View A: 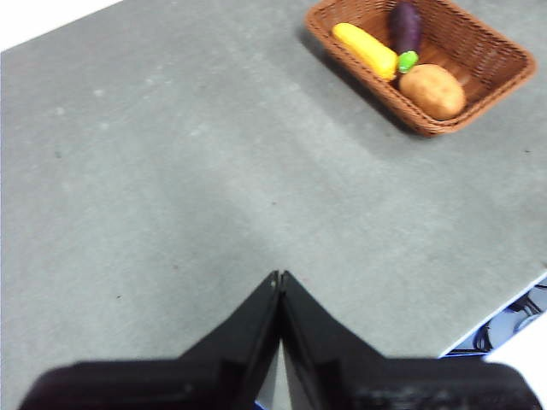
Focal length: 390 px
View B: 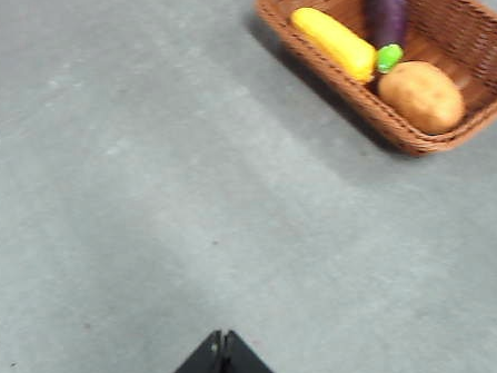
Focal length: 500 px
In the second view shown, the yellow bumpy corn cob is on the right.
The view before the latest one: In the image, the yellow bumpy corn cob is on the right.
